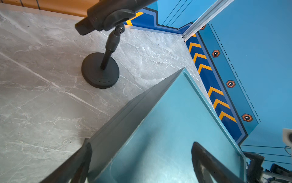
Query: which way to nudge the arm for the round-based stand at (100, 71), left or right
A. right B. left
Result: B. left
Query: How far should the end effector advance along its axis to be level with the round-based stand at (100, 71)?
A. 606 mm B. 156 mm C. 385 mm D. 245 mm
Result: D. 245 mm
